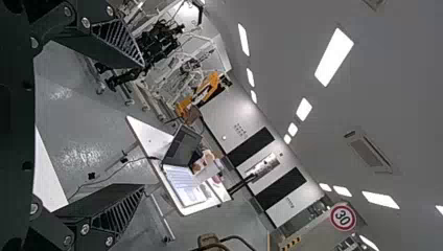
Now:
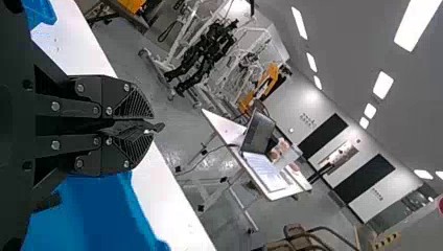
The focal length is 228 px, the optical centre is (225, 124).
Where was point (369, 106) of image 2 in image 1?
[292, 125]
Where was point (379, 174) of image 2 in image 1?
[294, 185]
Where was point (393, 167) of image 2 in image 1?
[305, 180]
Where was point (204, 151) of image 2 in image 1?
[124, 159]
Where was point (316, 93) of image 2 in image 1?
[251, 106]
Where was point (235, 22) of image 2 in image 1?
[181, 27]
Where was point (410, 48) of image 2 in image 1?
[325, 84]
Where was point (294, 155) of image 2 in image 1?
[215, 169]
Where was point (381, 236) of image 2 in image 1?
[288, 240]
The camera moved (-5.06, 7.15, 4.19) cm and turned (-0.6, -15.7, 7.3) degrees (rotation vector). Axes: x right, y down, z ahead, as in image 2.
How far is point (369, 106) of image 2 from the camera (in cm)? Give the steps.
In image 1: (292, 125)
Lens distortion: small
Without the rotation = (292, 125) rotated by (0.6, 15.7, -7.3) degrees = (367, 109)
Disparity in y = 109 - 106 = 3 px, too small to triangulate
Depth by eye ≈ 597.3 cm
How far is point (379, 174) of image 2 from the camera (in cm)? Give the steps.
In image 1: (294, 185)
Lens distortion: small
Without the rotation = (294, 185) rotated by (0.6, 15.7, -7.3) degrees = (379, 176)
Disparity in y = 176 - 174 = 2 px, too small to triangulate
Depth by eye ≈ 820.6 cm
